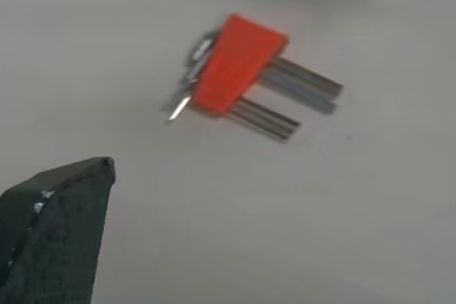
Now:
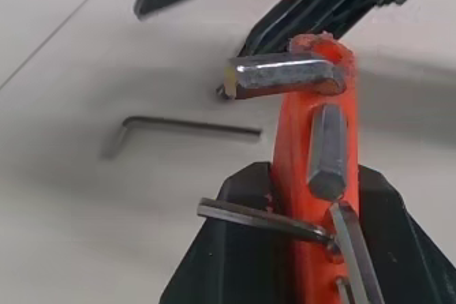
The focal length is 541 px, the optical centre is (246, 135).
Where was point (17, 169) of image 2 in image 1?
out of view
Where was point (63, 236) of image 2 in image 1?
out of view
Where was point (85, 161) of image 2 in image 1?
out of view
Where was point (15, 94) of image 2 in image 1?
out of view
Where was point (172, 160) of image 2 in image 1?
out of view
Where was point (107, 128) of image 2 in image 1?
out of view
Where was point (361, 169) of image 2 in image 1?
on the gripper
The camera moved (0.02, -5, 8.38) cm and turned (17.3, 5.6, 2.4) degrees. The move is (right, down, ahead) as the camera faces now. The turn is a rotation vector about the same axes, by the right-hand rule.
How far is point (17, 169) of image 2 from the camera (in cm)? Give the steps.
In image 1: out of view, so can't triangulate
Depth by eye: about 22.9 cm
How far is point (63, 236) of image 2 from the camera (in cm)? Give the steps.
In image 1: out of view, so can't triangulate
Depth by eye: about 20.3 cm
